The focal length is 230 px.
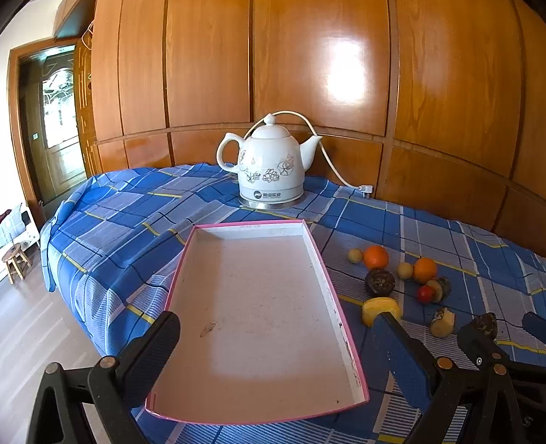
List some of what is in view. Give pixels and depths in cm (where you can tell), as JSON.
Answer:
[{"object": "white floral kettle", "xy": [270, 167], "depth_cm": 45.2}, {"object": "yellow fruit", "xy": [381, 308]}, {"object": "empty pink-rimmed tray", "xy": [326, 280], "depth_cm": 25.9}, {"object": "stool", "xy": [11, 259]}]

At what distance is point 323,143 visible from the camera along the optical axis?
0.585m

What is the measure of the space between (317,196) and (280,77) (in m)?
0.350

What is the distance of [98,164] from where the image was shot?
1156 mm

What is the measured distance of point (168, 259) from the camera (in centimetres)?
34.2

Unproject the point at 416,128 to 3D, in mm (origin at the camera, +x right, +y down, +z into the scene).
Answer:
(348, -240, 451)

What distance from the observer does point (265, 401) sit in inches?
6.22

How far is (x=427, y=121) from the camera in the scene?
0.430 meters

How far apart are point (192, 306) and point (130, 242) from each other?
21.6 centimetres

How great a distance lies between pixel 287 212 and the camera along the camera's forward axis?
1.552ft

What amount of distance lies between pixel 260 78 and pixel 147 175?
52.1 cm

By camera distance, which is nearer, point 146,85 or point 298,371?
point 298,371

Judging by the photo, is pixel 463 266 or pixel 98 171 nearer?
pixel 463 266

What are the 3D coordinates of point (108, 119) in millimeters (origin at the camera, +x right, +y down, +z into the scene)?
(-887, -588, 925)

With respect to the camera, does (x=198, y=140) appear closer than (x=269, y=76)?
No

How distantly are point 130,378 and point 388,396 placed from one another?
21.9 cm

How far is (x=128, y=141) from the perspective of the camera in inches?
36.35

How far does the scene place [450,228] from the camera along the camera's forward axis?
43.1 centimetres
